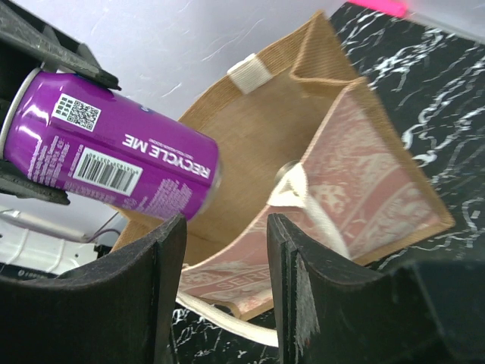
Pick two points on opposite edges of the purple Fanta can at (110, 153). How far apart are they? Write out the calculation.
True span ≈ 5.7 cm
Edge pixels: (90, 197), (134, 103)
Span in pixels = √((134 − 90)² + (197 − 103)²) = 104 px
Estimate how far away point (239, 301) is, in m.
0.468
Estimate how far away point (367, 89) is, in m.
0.207
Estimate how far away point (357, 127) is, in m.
0.235
